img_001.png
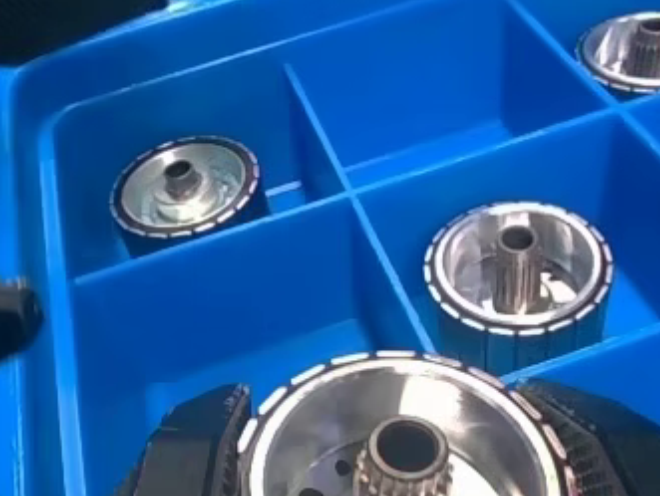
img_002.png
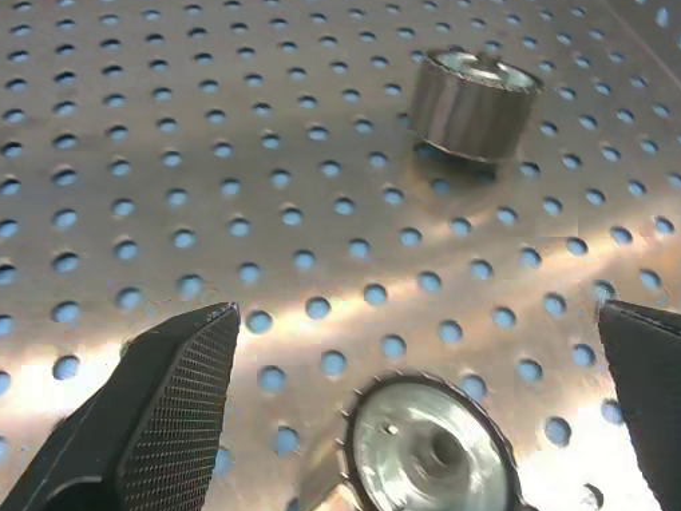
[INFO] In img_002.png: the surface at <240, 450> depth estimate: 15.0 centimeters
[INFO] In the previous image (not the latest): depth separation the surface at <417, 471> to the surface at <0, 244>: 5.7 centimeters
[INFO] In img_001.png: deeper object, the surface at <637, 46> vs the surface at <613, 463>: the surface at <637, 46>
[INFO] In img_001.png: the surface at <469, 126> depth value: 20.8 centimeters
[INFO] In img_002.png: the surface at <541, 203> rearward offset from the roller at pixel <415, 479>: 9.0 centimeters
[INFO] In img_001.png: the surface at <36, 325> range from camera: 7.7 centimeters
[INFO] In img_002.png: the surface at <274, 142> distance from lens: 21.4 centimeters
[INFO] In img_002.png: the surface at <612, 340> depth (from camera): 9.9 centimeters
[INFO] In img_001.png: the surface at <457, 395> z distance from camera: 9.1 centimeters
